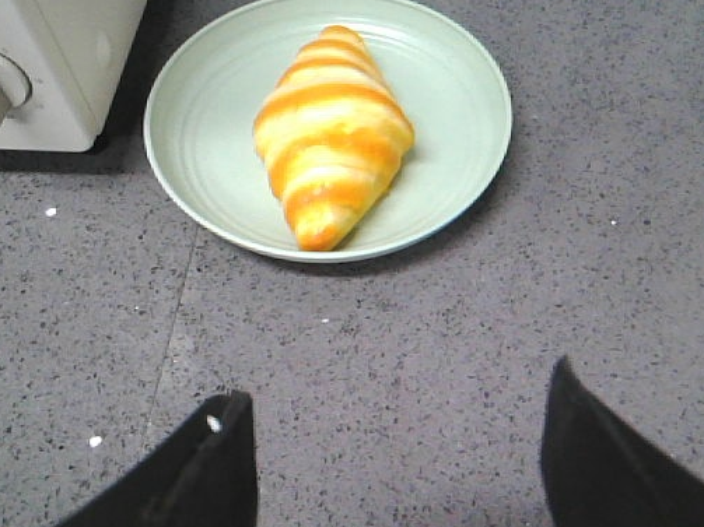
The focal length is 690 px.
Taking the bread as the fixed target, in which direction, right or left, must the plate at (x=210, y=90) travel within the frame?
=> Right.
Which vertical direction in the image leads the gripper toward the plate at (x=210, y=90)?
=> Up.
